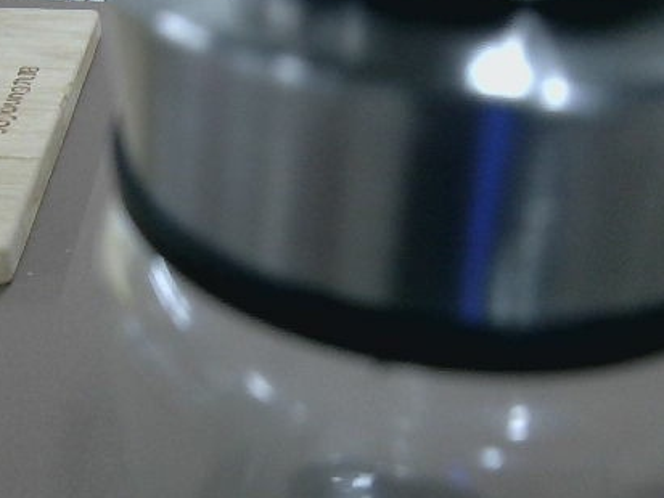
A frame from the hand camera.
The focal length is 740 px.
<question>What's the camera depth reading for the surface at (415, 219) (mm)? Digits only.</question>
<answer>298</answer>
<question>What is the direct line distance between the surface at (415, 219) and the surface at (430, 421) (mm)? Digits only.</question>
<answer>85</answer>
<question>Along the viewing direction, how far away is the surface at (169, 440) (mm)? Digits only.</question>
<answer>230</answer>
